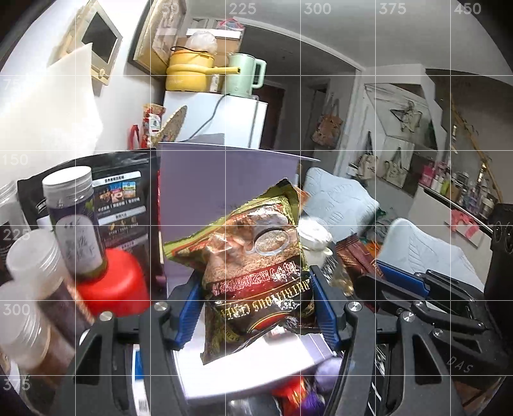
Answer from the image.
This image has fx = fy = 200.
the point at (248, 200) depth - 32 cm.
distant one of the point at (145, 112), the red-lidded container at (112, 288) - The point at (145, 112).
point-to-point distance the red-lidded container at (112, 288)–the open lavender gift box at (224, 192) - 21 cm.
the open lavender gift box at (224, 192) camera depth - 30 cm.
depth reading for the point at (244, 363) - 25 cm.
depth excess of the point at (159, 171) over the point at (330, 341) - 21 cm.
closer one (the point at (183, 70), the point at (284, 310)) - The point at (284, 310).
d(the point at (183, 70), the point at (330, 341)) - 99 cm.
